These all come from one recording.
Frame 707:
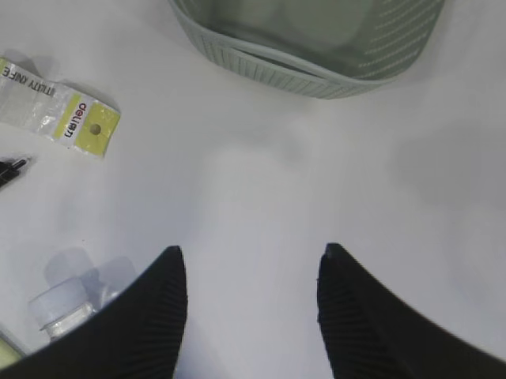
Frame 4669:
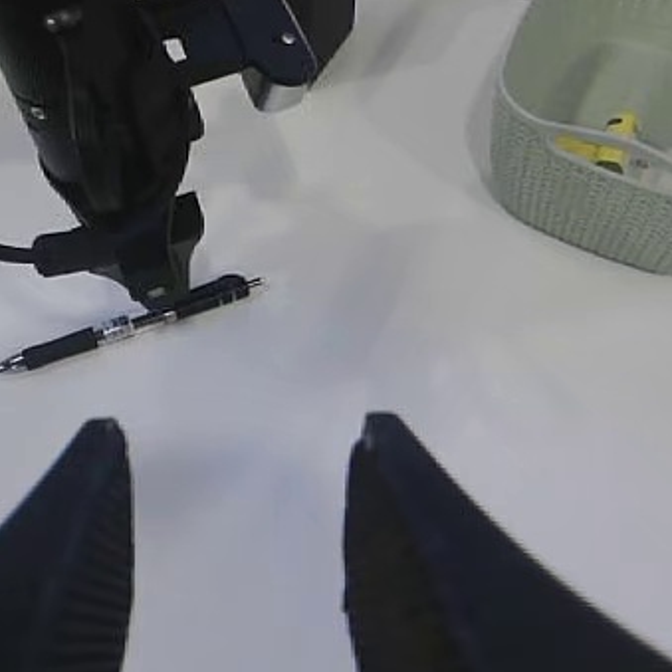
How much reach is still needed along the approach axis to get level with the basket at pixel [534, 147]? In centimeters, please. Approximately 36.0 cm
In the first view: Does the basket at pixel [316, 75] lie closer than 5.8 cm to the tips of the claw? No
